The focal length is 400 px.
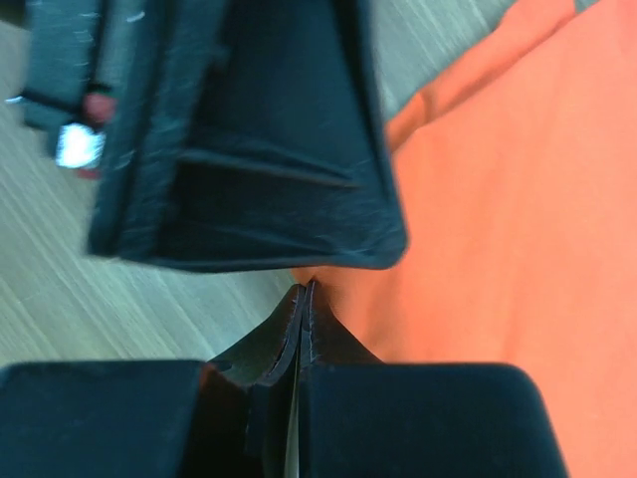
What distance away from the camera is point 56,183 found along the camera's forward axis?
0.19 meters

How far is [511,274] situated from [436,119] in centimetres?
7.7

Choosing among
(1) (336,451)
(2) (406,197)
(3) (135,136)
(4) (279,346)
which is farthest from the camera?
(2) (406,197)

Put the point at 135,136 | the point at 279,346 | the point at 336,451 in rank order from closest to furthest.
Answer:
the point at 336,451
the point at 135,136
the point at 279,346

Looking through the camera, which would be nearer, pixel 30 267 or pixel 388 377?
pixel 388 377

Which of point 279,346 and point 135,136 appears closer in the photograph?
point 135,136

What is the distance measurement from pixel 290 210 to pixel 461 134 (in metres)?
0.11

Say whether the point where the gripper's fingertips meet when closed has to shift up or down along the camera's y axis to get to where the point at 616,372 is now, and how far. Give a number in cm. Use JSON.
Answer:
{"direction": "down", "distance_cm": 4.3}

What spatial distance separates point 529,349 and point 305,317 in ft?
0.41

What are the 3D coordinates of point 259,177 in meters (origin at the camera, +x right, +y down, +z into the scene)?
(-0.013, -0.014, 0.084)

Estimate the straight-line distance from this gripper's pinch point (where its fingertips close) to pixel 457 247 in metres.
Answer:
0.07

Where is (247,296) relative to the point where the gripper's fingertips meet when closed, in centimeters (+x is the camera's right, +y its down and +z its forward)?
(-3.1, 0.8, 4.7)

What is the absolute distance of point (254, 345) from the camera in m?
0.09

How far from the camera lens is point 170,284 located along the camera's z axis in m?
0.20

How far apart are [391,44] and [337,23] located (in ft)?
0.43

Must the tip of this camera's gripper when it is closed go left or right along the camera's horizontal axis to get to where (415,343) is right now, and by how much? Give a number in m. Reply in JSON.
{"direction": "right", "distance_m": 0.044}

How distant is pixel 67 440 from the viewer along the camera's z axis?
30 mm

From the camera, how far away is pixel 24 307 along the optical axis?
0.19 meters

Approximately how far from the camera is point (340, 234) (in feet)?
0.33

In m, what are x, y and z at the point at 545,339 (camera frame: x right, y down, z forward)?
(0.104, 0.045, 0.180)

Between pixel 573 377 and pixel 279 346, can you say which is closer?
pixel 279 346

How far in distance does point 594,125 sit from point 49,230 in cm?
26.1

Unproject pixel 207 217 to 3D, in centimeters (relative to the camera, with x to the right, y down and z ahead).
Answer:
(-2.4, -0.5, 8.4)

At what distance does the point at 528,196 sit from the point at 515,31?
0.07m

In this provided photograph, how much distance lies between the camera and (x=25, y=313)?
0.19m

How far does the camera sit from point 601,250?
17.9cm

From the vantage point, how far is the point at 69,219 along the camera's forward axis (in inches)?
7.50
